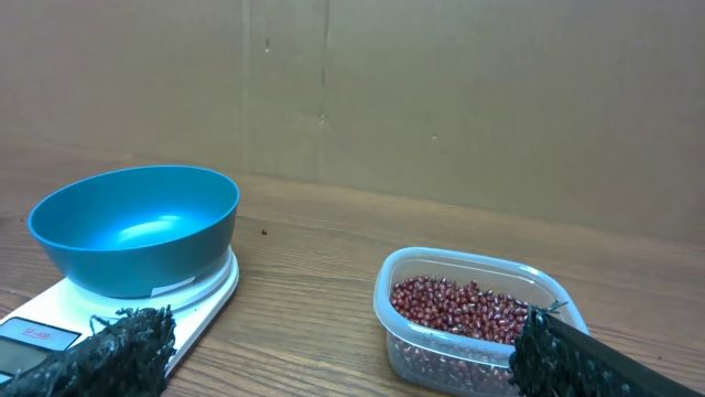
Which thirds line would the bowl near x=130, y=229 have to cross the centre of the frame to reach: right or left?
right

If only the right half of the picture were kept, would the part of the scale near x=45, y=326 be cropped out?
yes

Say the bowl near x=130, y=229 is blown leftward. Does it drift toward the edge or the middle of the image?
the edge

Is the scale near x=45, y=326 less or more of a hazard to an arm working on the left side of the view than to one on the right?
more

